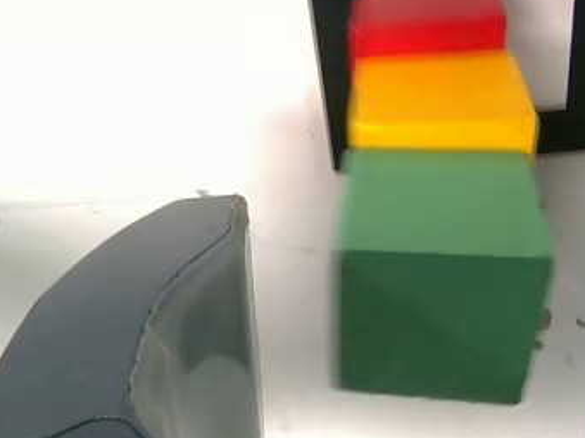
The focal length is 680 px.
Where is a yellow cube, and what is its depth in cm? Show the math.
Pixel: (442, 100)
Edge pixels: (353, 97), (531, 103)
Size in the image = √((531 - 353)² + (103 - 97)²) = 178 px
Real size ≈ 4.1 cm
Depth = focal length × real size / size in the image = 680 × 4.1 / 178 = 15.7 cm
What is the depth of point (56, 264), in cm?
30.9
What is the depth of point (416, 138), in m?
0.151
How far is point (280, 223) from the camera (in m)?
0.271
